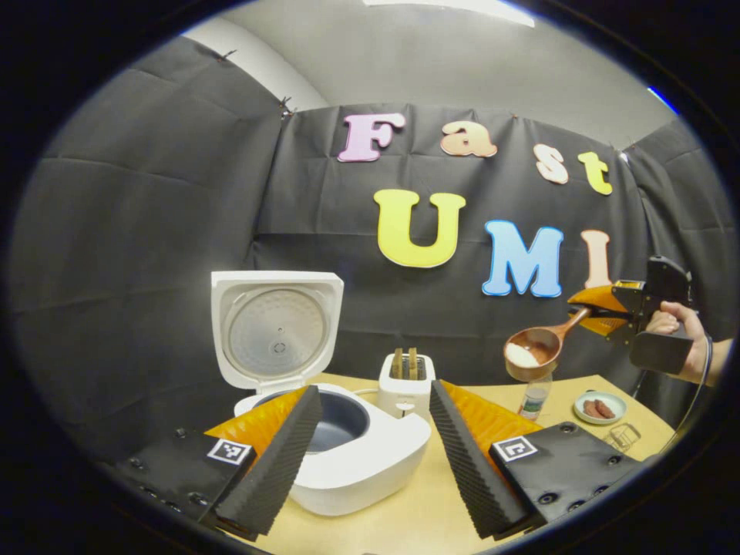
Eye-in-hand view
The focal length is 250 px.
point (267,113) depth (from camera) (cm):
88.8
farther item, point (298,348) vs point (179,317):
point (179,317)
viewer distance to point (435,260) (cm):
89.4
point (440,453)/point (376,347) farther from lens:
point (376,347)
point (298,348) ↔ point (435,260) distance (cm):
62.8
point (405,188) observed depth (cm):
92.8
